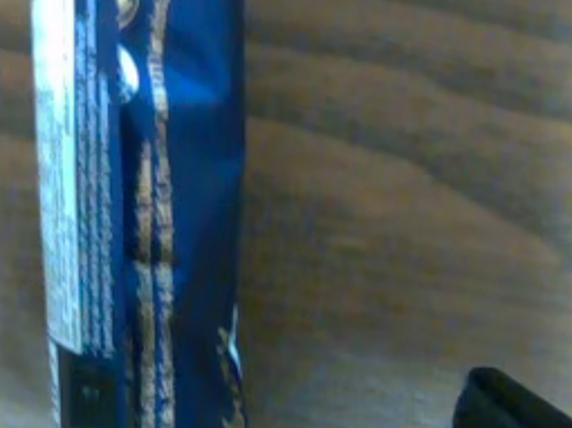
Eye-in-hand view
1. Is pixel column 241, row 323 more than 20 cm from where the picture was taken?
No.
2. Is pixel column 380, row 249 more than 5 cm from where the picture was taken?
Yes.
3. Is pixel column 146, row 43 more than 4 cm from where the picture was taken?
Yes.
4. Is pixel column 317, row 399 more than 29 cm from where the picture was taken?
No.
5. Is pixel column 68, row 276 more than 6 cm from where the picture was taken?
Yes.
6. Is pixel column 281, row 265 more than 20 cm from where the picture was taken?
No.
